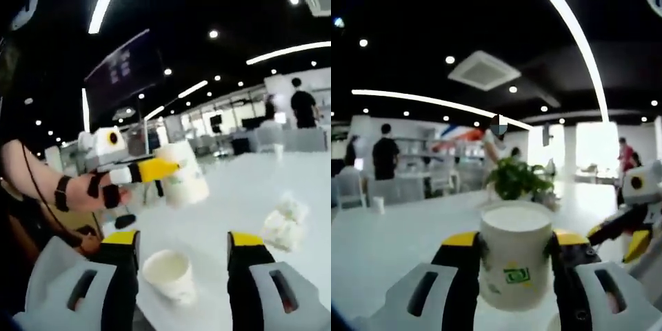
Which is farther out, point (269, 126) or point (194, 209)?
Point (269, 126).
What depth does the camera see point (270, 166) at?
67.8 cm.
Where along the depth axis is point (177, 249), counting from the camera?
33.4 cm.
